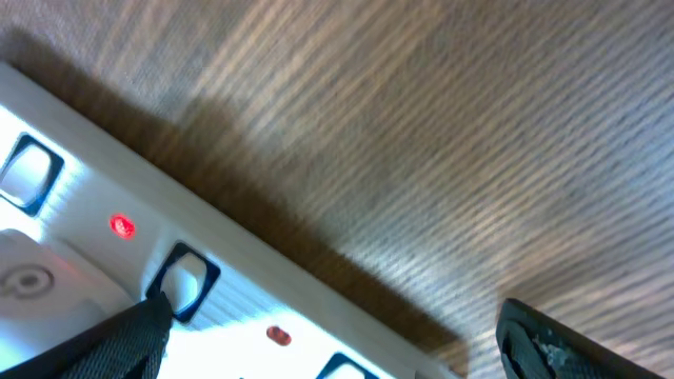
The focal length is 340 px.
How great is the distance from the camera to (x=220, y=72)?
0.317 feet

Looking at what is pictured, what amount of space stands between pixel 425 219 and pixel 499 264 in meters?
0.024

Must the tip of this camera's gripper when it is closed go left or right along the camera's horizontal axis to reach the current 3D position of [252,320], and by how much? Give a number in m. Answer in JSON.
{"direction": "left", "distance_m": 0.023}

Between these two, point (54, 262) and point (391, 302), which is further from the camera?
point (391, 302)

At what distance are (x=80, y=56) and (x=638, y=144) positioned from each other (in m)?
0.154

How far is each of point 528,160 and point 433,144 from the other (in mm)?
23

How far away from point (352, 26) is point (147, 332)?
0.299ft

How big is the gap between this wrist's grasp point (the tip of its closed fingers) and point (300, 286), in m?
0.013

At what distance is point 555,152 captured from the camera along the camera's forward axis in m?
0.082

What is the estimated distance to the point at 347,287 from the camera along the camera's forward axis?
0.360ft

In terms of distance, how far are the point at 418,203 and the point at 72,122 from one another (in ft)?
0.352

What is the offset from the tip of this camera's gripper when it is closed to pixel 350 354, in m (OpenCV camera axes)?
(0.005, 0.011, 0.000)

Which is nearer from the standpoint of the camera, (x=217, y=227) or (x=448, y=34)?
(x=448, y=34)

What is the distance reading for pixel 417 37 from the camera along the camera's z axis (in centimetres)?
8.1

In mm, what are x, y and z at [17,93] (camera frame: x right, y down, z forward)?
(-95, -29, 102)

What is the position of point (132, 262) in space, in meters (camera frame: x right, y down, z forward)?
(-0.057, 0.021, 0.096)

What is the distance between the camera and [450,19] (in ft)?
0.258

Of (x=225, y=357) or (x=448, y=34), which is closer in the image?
(x=448, y=34)

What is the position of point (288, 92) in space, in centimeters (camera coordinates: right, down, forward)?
(-1.3, -2.6, 9.4)

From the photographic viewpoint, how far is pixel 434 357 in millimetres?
110

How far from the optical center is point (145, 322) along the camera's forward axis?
0.083 m

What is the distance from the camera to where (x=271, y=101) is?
96mm

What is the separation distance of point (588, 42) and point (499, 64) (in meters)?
0.018

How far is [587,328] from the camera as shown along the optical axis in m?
0.096
